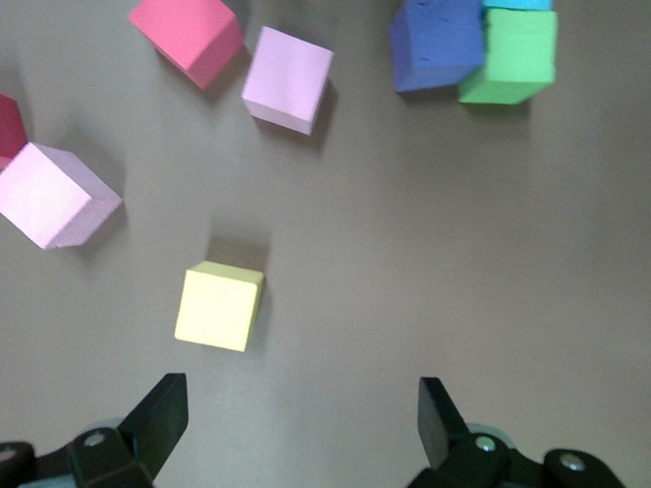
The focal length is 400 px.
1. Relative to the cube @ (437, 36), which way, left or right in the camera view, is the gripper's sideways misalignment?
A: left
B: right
A
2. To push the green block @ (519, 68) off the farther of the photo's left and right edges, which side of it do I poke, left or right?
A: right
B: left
A
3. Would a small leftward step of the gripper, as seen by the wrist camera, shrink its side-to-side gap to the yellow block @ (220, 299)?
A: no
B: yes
B
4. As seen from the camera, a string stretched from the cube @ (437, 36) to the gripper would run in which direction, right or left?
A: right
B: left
B
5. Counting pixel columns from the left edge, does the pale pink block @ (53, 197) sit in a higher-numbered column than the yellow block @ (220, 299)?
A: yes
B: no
B
